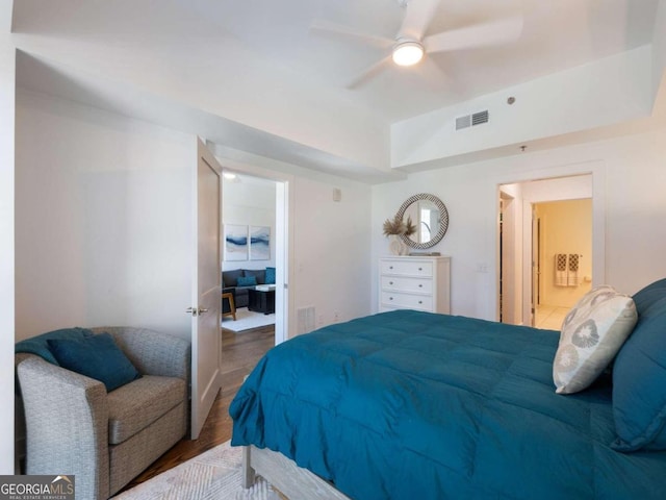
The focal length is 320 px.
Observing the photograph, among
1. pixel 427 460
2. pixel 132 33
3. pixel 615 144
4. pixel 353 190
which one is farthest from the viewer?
pixel 353 190

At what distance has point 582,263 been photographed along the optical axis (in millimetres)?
7020

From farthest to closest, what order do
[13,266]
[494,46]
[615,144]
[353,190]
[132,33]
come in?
[353,190] > [615,144] > [494,46] > [132,33] > [13,266]

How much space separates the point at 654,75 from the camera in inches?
88.9

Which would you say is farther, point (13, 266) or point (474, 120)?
point (474, 120)

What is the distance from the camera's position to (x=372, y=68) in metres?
2.34

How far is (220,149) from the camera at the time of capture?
10.1 ft

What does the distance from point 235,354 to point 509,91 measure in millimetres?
4108

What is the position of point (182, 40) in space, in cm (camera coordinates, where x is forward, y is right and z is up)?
(217, -104, 144)

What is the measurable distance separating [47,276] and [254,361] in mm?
2108

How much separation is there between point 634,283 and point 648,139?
129 cm

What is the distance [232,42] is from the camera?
2404 mm

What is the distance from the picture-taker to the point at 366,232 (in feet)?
15.6

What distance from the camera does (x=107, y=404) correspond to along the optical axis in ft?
5.37

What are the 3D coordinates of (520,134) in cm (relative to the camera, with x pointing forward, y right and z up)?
(304, 181, 111)

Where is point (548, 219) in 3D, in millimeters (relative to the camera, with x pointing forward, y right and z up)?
(7488, 5120, 728)

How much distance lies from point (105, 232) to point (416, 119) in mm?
3351

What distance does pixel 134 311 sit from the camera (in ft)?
8.06

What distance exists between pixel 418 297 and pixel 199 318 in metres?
2.50

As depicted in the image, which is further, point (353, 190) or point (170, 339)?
point (353, 190)

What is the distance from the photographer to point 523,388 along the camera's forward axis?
111cm

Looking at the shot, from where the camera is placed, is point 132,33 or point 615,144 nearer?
point 132,33

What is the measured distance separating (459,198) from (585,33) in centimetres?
189
